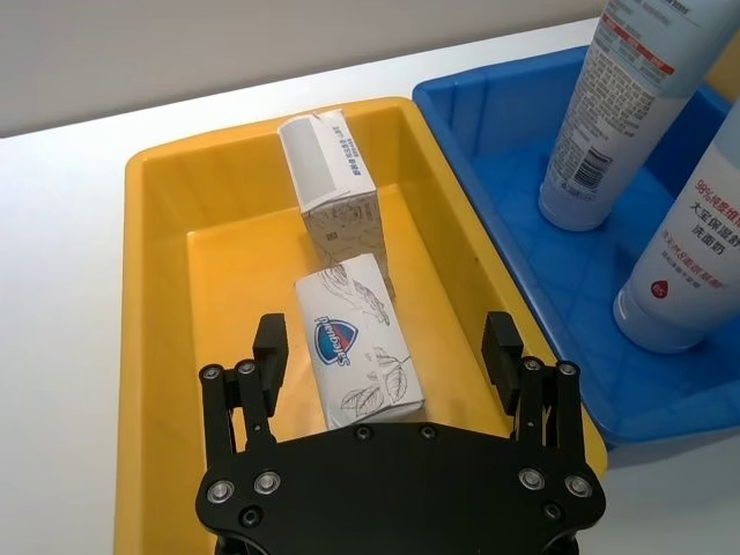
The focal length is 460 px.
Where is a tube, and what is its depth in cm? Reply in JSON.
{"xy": [653, 49], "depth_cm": 20.2}
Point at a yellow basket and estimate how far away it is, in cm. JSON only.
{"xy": [216, 249], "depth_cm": 31.0}
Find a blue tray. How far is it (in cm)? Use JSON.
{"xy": [494, 116], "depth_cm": 32.7}
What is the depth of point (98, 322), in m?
0.287
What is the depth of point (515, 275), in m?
0.215
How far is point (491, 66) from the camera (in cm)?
30.4
